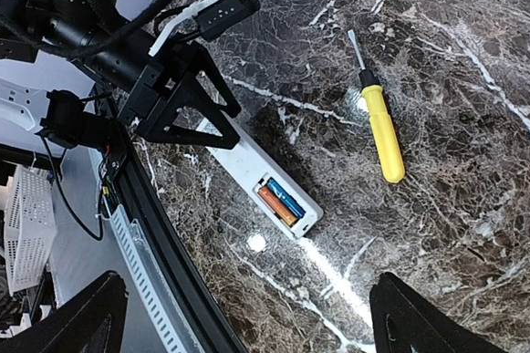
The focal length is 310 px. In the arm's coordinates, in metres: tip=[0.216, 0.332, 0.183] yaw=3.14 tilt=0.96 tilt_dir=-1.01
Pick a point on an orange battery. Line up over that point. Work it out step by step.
Orange battery: pixel (266, 193)
Going straight down, the gripper lands at: (382, 253)
Error right in the picture ≈ -0.097 m
Error up in the picture ≈ 0.058 m
Picture right, in the arm's axes = (cos(yaw), sin(yaw)) = (cos(3.14), sin(3.14)) = (-1.000, 0.002)
Picture up, in the arm's axes = (-sin(yaw), cos(yaw)) = (-0.002, -1.000)
Move = error right × picture right + error up × picture up = -0.097 × (-1.000, 0.002) + 0.058 × (-0.002, -1.000) = (0.097, -0.058) m
Goal = tip + move = (0.216, 0.332) + (0.097, -0.058) = (0.313, 0.274) m
Distance to move = √(0.097² + (-0.058)²) = 0.113 m
Lined up before the move (within 0.02 m)? 0.113 ≥ 0.02, so no
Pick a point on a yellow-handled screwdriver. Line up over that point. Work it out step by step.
Yellow-handled screwdriver: pixel (381, 124)
Going straight down, the gripper lands at: (382, 253)
Error right in the picture ≈ 0.013 m
Error up in the picture ≈ 0.101 m
Picture right, in the arm's axes = (cos(yaw), sin(yaw)) = (cos(3.14), sin(3.14)) = (-1.000, 0.002)
Picture up, in the arm's axes = (-sin(yaw), cos(yaw)) = (-0.002, -1.000)
Move = error right × picture right + error up × picture up = 0.013 × (-1.000, 0.002) + 0.101 × (-0.002, -1.000) = (-0.013, -0.101) m
Goal = tip + move = (0.216, 0.332) + (-0.013, -0.101) = (0.203, 0.231) m
Distance to move = √((-0.013)² + (-0.101)²) = 0.102 m
Lined up before the move (within 0.02 m)? 0.102 ≥ 0.02, so no
